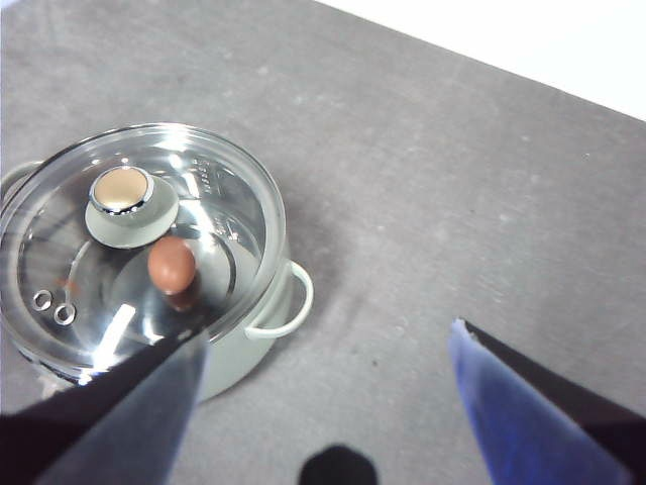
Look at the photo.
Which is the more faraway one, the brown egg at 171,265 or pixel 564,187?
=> pixel 564,187
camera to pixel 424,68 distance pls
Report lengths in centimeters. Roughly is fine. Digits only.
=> 71
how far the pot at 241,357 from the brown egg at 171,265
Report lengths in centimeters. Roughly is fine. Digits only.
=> 11
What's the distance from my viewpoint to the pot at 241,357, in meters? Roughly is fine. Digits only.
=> 0.39
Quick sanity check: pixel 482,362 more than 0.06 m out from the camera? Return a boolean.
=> true
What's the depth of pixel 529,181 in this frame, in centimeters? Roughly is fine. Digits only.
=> 60
